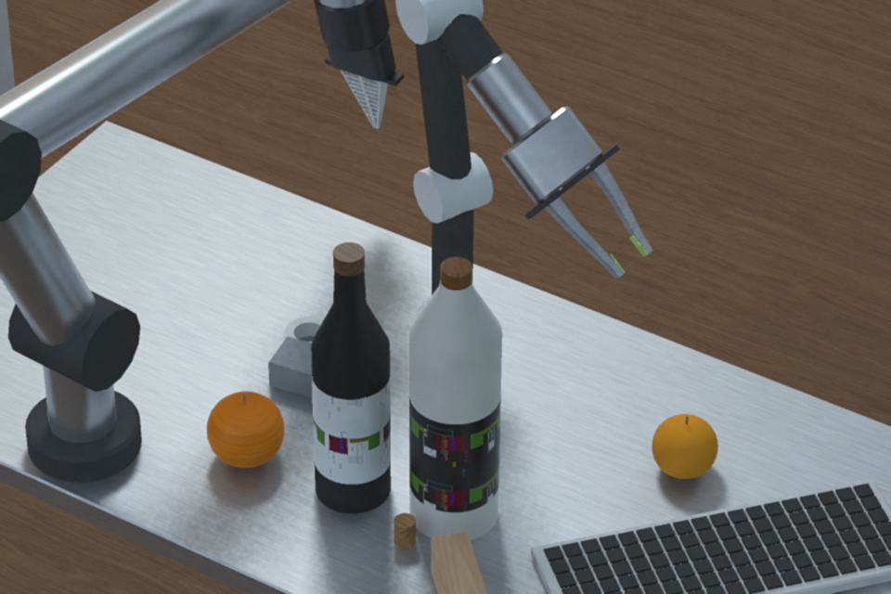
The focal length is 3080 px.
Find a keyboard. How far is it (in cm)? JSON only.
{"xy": [736, 549], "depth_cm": 298.7}
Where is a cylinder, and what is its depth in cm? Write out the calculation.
Pixel: (405, 531)
Opposite edges: (404, 513), (404, 548)
Span in the image = 548 − 513 = 35 px
Real span ≈ 3.5 cm
Distance from the camera = focal length × real span ÷ span in the image = 3080 × 3.5 ÷ 35 = 308.0 cm
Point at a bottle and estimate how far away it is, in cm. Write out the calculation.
Pixel: (351, 394)
Opposite edges: (311, 379), (389, 377)
Span in the image = √((389 − 311)² + (379 − 377)²) = 78 px
Real span ≈ 7.5 cm
Distance from the camera = focal length × real span ÷ span in the image = 3080 × 7.5 ÷ 78 = 296.2 cm
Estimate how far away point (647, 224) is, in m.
4.609
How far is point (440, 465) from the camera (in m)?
2.955
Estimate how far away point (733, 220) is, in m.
4.617
